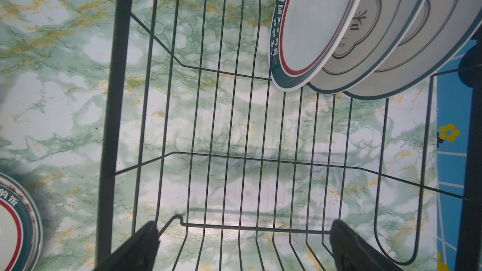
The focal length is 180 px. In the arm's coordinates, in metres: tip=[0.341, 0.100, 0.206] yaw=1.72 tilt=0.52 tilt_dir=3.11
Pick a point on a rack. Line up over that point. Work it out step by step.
Rack: pixel (112, 84)
Going straight down, the gripper lands at: (227, 169)
Offset right in the image ≈ -0.093 m
Offset up in the image ≈ 0.083 m
Image right, in the arm's axes = (cos(yaw), sin(yaw)) = (cos(1.72), sin(1.72)) = (-0.149, 0.989)
Image up, in the arm's axes = (-sin(yaw), cos(yaw)) = (-0.989, -0.149)
Move = offset right × image right + offset up × image up = -0.093 × (-0.149, 0.989) + 0.083 × (-0.989, -0.149) = (-0.068, -0.104) m
Target = tip + move = (0.341, 0.100) + (-0.068, -0.104) = (0.273, -0.004) m
Distance to move = √((-0.068)² + (-0.104)²) = 0.124 m
Already lined up (within 0.02 m)? 0.124 ≥ 0.02, so no
